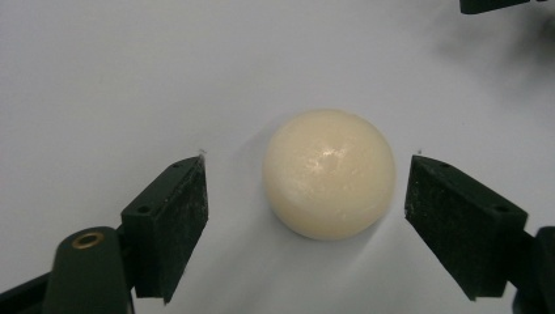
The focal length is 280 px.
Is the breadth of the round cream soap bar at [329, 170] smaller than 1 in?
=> Nope
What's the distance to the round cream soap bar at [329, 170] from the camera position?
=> 0.131 m
